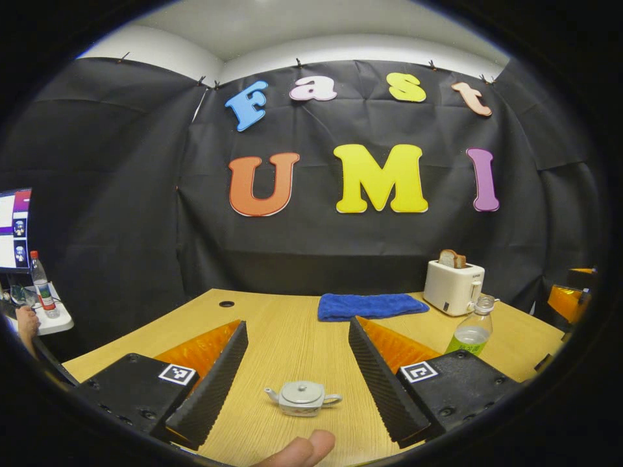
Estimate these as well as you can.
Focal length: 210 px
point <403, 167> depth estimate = 67 cm
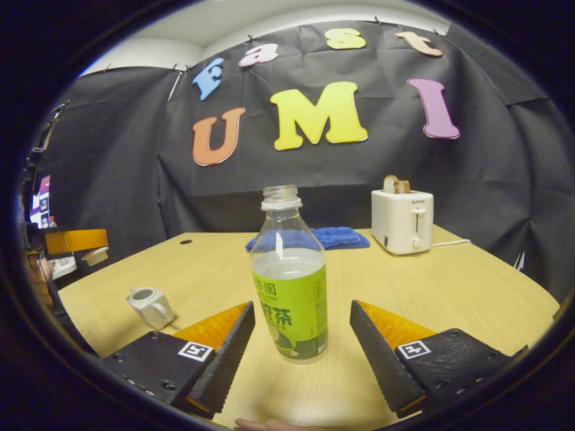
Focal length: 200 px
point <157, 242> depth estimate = 104 cm
